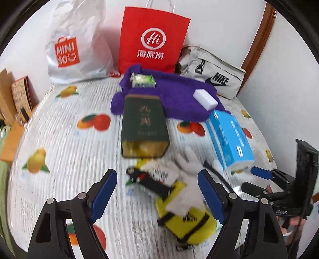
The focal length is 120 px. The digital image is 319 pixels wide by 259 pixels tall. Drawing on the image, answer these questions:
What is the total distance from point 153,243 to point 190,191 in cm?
10.9

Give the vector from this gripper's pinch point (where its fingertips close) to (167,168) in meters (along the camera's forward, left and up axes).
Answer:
(0.089, -0.019, -0.022)

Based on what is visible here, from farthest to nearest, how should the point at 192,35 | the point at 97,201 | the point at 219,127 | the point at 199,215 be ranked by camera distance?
the point at 192,35 → the point at 219,127 → the point at 199,215 → the point at 97,201

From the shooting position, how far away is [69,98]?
0.28 metres

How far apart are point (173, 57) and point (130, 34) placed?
0.614 feet

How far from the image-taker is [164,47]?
0.35m

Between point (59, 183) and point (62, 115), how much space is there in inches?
7.03

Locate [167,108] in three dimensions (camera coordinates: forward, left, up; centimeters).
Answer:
(29.2, -2.4, 7.2)

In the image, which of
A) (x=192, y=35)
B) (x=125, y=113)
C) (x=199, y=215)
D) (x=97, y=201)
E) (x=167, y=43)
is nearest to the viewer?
(x=97, y=201)

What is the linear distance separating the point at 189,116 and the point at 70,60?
394mm

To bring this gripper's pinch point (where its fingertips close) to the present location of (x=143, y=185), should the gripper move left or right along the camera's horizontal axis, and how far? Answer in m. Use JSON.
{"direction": "left", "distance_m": 0.022}

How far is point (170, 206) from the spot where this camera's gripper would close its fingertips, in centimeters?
5.7

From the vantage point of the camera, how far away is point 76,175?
0.18 meters

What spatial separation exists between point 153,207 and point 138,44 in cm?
46.9

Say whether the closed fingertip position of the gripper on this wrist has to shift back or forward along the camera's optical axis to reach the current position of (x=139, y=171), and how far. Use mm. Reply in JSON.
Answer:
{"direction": "forward", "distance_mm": 80}

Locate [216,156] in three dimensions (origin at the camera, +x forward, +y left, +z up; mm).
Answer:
(282, -148, -45)

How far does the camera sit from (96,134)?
0.24 meters

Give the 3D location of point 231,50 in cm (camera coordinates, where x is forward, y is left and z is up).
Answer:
(46.5, -42.3, 49.9)

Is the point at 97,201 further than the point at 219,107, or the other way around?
the point at 219,107

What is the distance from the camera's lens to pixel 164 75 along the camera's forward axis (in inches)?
16.41

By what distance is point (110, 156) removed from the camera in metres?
0.22

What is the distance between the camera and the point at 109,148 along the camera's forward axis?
231 mm

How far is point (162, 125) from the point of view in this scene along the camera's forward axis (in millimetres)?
212

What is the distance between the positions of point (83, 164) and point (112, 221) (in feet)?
0.38

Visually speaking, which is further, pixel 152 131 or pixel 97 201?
pixel 152 131

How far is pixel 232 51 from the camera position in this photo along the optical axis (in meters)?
0.47

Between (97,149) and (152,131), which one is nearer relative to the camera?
(152,131)
